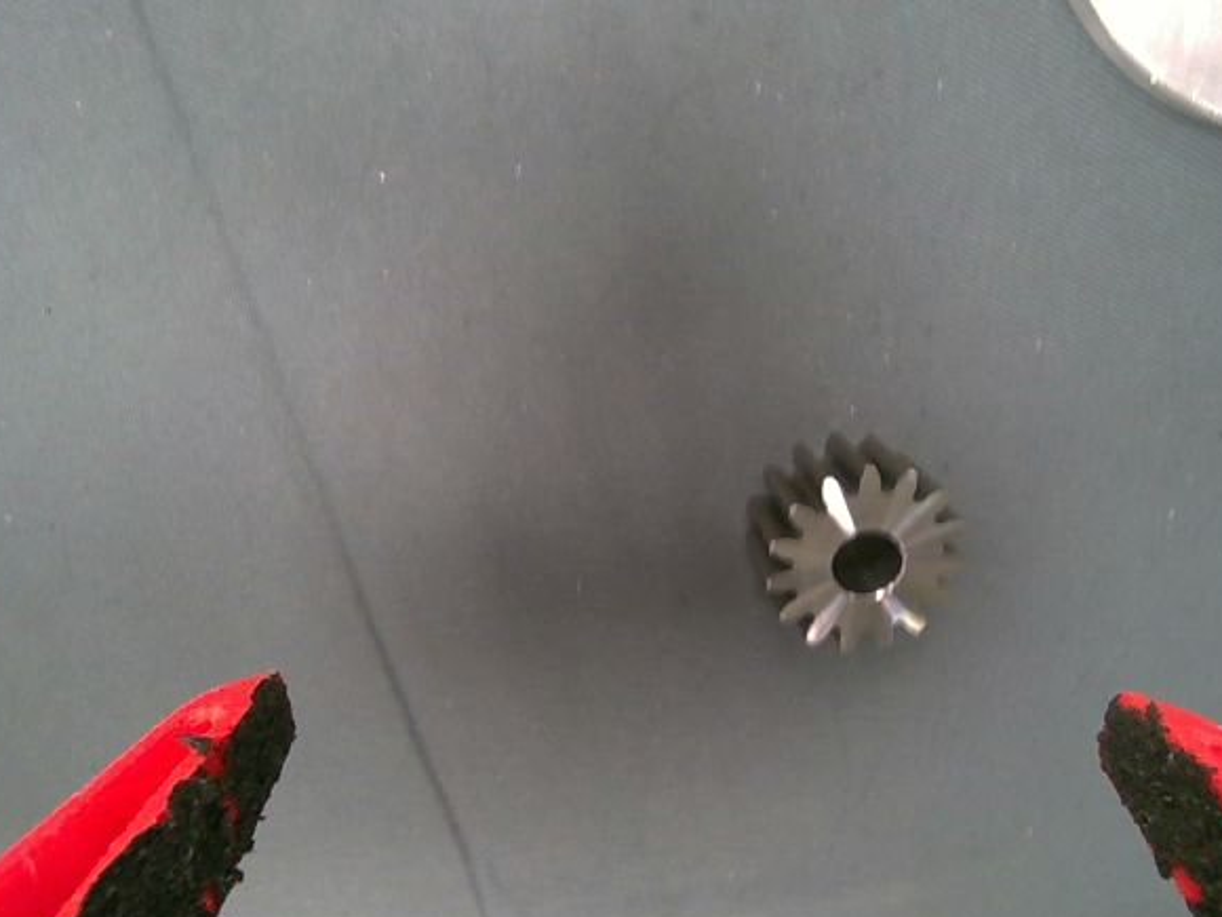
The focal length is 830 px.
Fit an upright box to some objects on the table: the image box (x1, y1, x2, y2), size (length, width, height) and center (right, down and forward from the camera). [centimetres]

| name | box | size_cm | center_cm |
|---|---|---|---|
| metal pinion gear | [750, 436, 961, 653] | [3.9, 3.9, 2.8] | [5.2, 1.7, 18.3] |

